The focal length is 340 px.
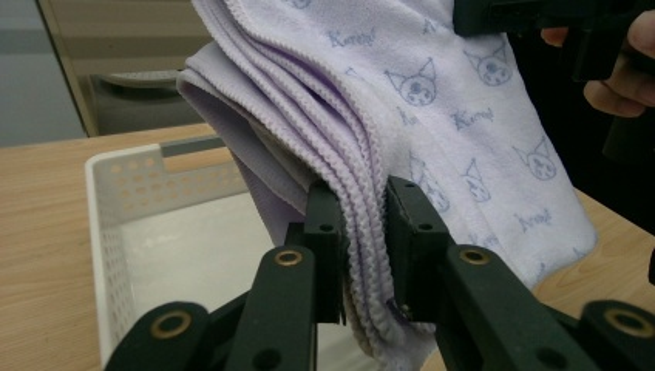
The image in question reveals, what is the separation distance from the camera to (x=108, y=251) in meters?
0.26

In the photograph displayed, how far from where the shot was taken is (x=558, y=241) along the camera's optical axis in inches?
6.53

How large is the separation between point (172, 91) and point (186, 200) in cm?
166.5

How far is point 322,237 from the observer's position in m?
0.08

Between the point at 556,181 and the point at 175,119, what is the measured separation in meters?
1.69

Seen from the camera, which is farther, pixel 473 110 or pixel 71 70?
pixel 71 70

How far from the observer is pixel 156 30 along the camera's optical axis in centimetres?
123.5

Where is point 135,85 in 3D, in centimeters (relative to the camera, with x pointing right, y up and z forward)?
(-96.7, 50.1, 168.3)

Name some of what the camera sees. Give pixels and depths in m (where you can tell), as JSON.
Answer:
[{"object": "towel", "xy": [464, 116], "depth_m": 0.177}, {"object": "basket", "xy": [116, 215]}]

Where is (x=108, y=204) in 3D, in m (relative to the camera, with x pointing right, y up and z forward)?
(-0.213, -0.020, 0.326)

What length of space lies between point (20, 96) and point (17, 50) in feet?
0.49

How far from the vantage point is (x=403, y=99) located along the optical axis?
18.2 cm

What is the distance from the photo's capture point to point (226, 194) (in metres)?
0.41

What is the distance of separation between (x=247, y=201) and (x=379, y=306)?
33.3 centimetres

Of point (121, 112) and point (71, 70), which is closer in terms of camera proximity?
point (71, 70)

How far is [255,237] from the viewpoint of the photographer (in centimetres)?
36.7

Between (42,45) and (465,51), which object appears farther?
(42,45)

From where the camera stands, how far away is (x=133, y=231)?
35.0 cm
